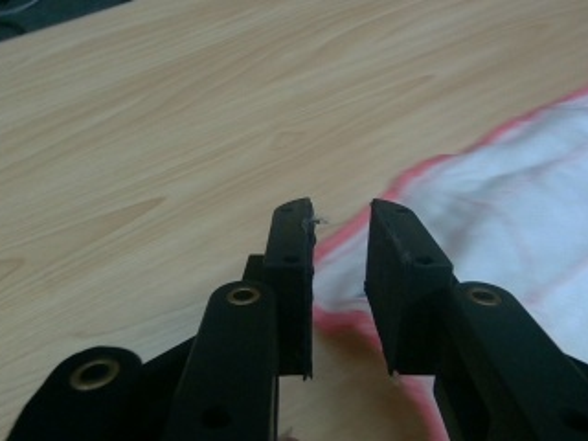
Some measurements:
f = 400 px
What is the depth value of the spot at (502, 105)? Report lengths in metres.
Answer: 0.23 metres
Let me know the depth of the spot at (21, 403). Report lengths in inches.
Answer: 6 inches
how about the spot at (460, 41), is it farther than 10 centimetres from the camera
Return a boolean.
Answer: True
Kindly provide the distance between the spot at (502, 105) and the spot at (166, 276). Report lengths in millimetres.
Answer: 207 millimetres
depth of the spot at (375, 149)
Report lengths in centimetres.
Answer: 22 centimetres
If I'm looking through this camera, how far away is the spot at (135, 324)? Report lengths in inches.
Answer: 7 inches
